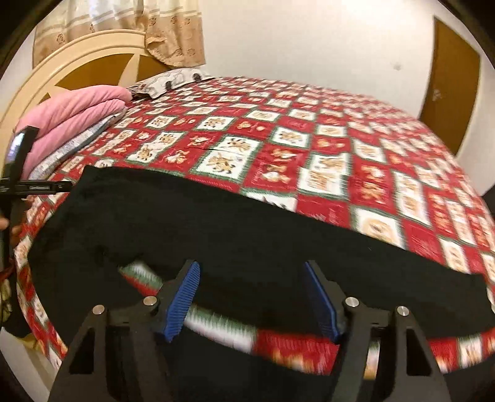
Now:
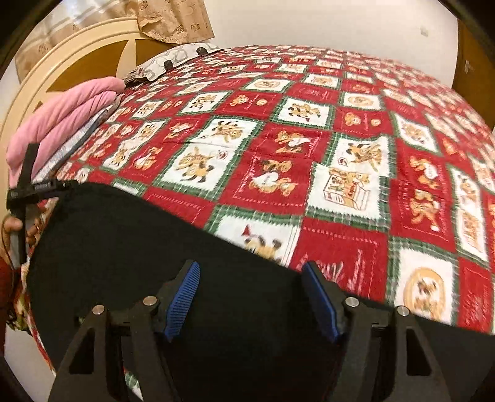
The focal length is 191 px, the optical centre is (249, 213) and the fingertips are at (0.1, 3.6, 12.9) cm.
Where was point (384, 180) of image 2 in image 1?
[344, 177]
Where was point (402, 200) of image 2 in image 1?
[356, 187]
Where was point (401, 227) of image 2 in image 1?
[356, 200]
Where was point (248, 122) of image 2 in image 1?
[253, 141]
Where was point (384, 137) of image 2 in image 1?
[345, 153]
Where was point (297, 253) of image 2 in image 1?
[296, 210]
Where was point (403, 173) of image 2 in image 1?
[357, 173]
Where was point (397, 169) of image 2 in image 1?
[353, 171]
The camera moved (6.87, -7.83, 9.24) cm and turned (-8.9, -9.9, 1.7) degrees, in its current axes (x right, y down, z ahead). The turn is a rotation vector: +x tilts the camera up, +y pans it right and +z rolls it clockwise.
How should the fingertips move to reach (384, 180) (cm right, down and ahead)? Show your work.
In image 1: (344, 177)
Lens distortion: noticeable, but triangulation still works here
With the camera's turn undone = (344, 177) rotated by (8.9, 9.9, -1.7) degrees = (394, 135)
Parallax in y = 135 - 180 = -45 px
Pixels from centre = 135 - 213 = -78 px
Depth = (focal length * move down - pixels from centre * move ahead) / parallax = (191 * (-7.83) - (-78) * 9.24) / (-45) = (-1495.53 - (-720.72)) / (-45) = -774.81 / (-45) = 17.2 cm
Right of the camera: about 15.0 cm
Down from the camera: about -3.7 cm
Offset = (right, down, depth) - fingertips = (15.0, -3.7, 17.2) - (0.1, 3.6, 12.9) = (14.9, -7.3, 4.3) cm
Would the fingertips close on that exact spot? no
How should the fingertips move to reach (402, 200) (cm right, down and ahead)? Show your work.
In image 1: (356, 187)
Lens distortion: too large to triangulate
Depth: about 14.8 cm
Right of the camera: about 15.6 cm
Down from the camera: about -1.3 cm
Offset = (right, down, depth) - fingertips = (15.6, -1.3, 14.8) - (0.1, 3.6, 12.9) = (15.5, -4.9, 1.9) cm
Would the fingertips close on that exact spot? no
